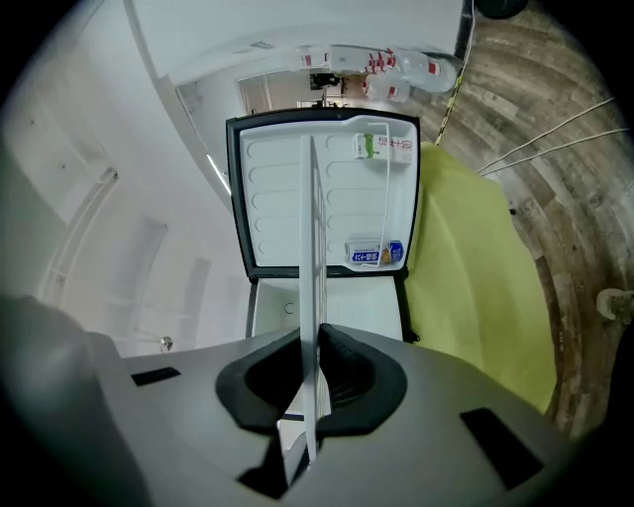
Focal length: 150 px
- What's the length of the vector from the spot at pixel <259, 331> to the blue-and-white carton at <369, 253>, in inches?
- Approximately 14.7 inches
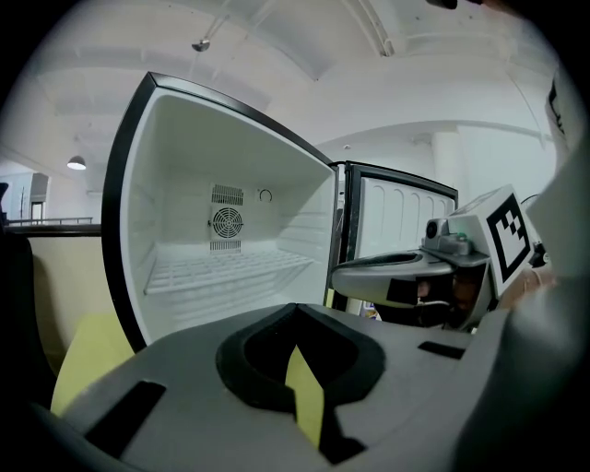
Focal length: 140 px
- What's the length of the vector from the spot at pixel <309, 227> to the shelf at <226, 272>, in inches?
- Approximately 9.5 inches
